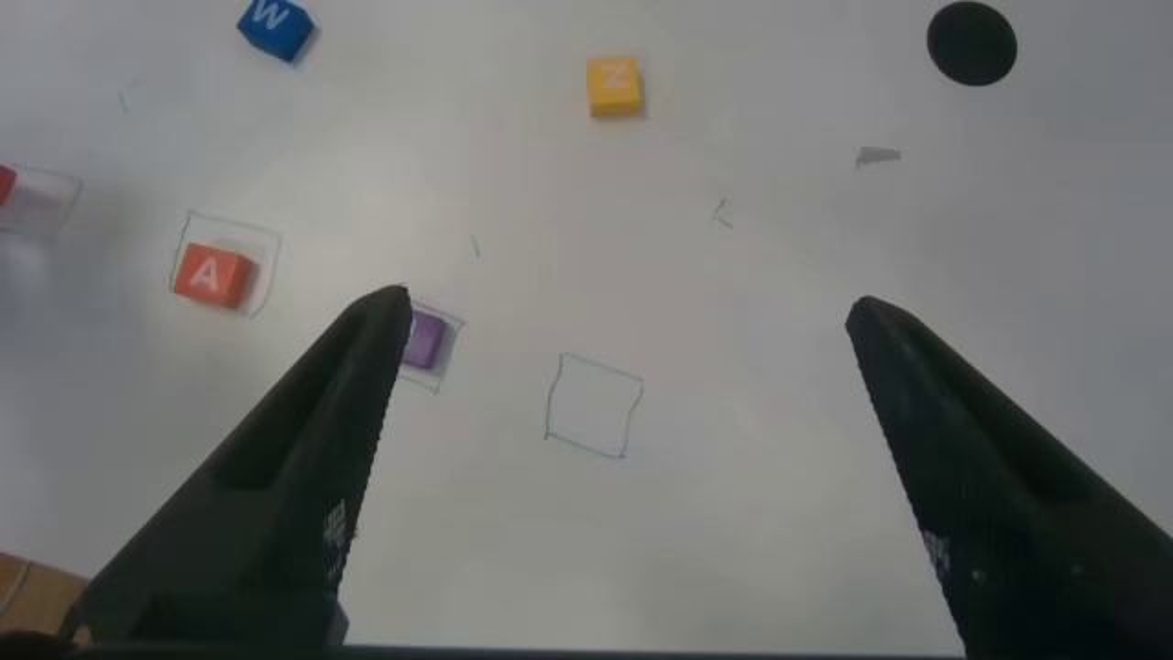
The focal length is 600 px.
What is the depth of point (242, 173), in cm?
34.8
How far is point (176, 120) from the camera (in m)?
0.351
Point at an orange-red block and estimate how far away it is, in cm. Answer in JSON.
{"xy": [213, 268], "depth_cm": 32.5}
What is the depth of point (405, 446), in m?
0.332
